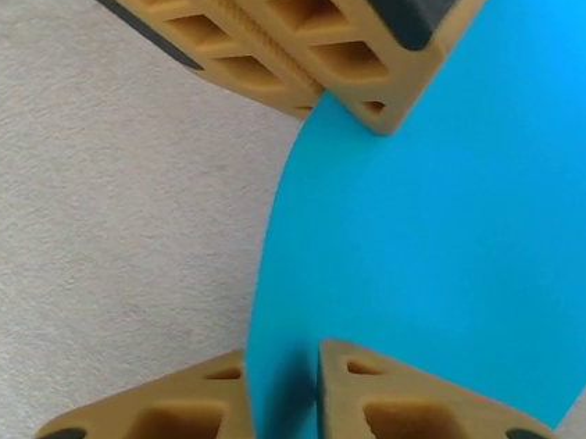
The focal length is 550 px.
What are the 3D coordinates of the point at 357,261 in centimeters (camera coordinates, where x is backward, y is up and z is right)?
(-10.9, -0.8, 1.3)

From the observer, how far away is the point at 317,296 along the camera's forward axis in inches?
3.95

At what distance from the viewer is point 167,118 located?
13.5 cm

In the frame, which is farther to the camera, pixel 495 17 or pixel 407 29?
pixel 495 17

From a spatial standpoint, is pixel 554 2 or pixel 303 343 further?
pixel 554 2

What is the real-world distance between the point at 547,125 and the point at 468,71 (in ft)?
0.090

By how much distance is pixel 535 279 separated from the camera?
133 millimetres

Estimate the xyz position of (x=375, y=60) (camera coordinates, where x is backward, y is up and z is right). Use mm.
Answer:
(-78, 23, 12)

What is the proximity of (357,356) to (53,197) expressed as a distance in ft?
0.263

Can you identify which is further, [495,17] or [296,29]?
[495,17]

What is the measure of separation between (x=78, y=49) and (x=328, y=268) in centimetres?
8.6

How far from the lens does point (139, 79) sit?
0.135 metres

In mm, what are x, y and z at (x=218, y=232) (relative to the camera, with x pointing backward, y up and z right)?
(-131, -3, -18)

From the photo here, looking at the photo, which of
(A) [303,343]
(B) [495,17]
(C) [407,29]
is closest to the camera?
(C) [407,29]

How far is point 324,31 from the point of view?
71 mm

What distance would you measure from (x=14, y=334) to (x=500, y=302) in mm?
108

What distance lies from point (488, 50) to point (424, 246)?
5.7cm

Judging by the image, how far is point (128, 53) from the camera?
13.6 cm

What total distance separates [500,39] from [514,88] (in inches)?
0.53

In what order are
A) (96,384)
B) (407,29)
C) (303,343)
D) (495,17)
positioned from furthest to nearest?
(495,17)
(96,384)
(303,343)
(407,29)

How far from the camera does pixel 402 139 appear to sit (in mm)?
118

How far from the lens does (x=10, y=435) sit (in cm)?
11.4

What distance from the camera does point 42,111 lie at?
129 mm
